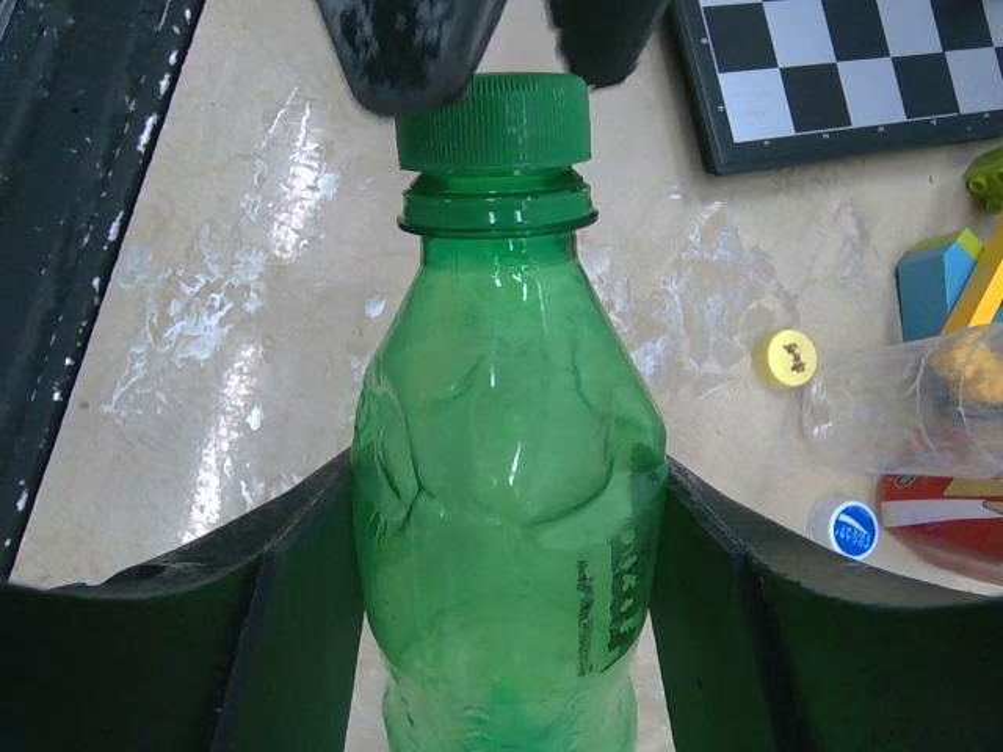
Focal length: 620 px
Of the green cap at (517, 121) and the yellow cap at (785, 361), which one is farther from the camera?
The yellow cap
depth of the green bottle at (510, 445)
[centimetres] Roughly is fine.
9 centimetres
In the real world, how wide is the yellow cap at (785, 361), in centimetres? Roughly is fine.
3 centimetres
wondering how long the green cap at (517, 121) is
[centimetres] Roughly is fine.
3 centimetres
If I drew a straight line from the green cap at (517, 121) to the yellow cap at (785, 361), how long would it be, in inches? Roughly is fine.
10 inches
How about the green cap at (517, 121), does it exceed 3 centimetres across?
No
